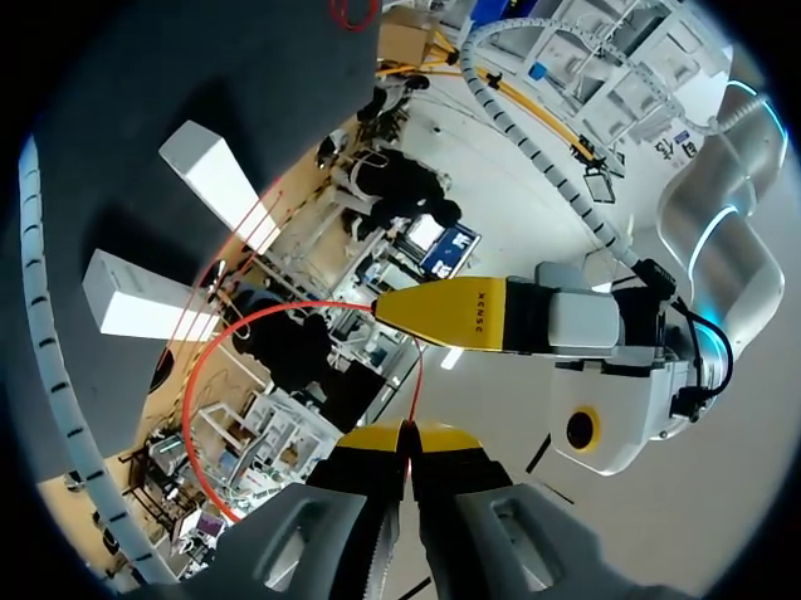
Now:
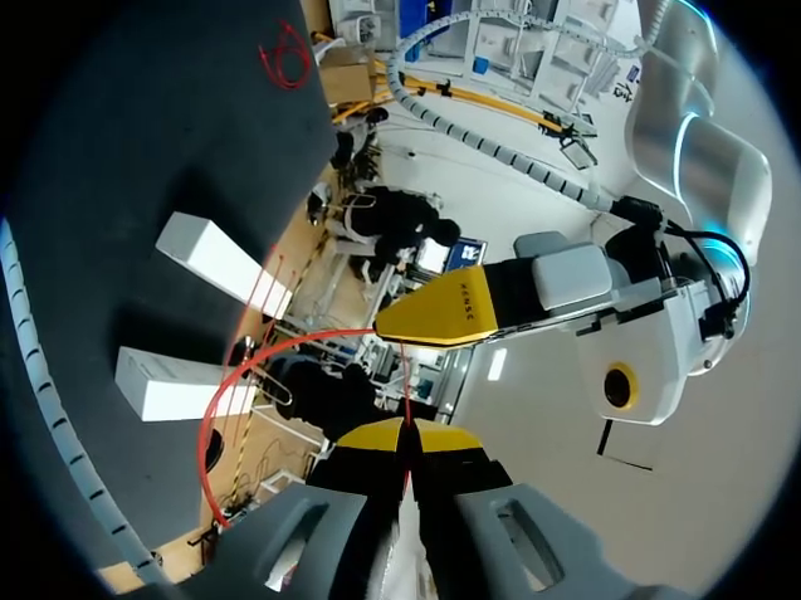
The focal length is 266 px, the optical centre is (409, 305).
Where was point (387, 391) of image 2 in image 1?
[342, 350]
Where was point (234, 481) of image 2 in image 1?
[174, 403]
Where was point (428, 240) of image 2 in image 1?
[425, 216]
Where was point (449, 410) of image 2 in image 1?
[395, 384]
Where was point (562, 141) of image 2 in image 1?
[588, 169]
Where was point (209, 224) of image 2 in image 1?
[219, 141]
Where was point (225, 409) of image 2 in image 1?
[184, 333]
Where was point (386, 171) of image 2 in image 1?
[407, 138]
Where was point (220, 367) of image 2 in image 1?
[189, 289]
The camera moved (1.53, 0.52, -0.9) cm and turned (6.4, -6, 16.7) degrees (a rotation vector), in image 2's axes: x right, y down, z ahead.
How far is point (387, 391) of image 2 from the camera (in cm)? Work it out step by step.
In image 1: (342, 350)
Lens distortion: small
Corrected for the turn = (342, 350) rotated by (-6.4, 6, -16.7) degrees = (389, 394)
Parallax in y = 394 - 391 = 3 px, too small to triangulate
Depth by eye ~ 299.6 cm
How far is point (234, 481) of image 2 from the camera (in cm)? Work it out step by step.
In image 1: (174, 403)
Lens distortion: too large to triangulate
Depth by eye ~ 162.3 cm
